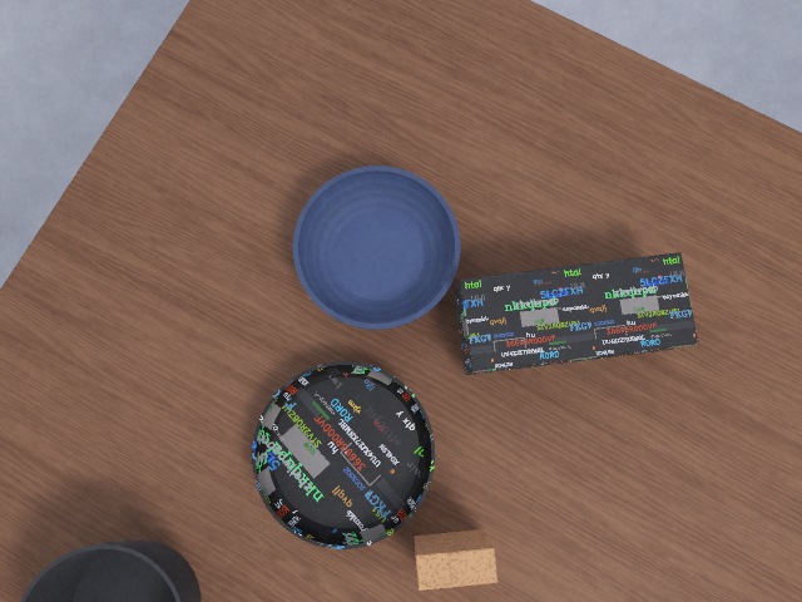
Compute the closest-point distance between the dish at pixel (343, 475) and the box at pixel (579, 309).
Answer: 44 mm.
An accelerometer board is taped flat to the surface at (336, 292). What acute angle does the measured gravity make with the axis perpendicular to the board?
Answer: 35 deg.
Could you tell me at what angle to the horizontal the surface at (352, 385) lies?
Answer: 0 deg.
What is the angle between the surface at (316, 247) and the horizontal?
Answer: 40 deg.
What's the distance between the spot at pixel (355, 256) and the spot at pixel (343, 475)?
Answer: 178 mm.
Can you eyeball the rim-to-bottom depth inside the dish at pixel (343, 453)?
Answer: 22 mm.
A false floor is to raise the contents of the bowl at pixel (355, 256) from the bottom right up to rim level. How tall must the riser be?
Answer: 33 mm.
